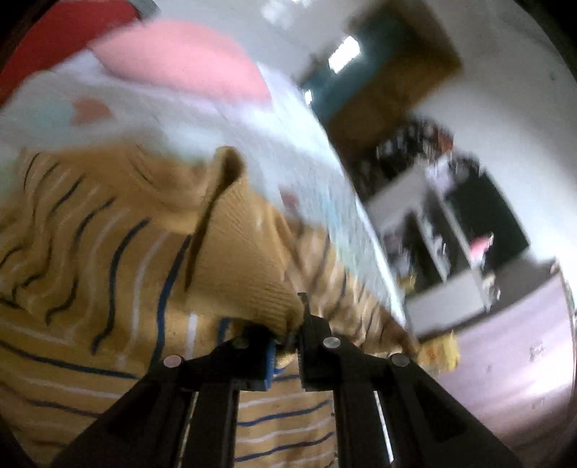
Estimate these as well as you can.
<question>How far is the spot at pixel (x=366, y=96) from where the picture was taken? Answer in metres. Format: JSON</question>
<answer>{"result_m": 2.417}</answer>
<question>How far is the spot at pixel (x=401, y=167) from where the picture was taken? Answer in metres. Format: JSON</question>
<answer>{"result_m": 1.846}</answer>
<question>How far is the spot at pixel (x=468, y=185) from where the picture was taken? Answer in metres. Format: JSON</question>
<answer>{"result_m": 1.376}</answer>
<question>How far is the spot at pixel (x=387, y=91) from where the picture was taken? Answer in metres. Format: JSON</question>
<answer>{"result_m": 2.137}</answer>
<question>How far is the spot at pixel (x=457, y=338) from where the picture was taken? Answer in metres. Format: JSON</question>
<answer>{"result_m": 0.976}</answer>
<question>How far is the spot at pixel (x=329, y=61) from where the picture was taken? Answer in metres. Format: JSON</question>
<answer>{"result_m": 2.198}</answer>
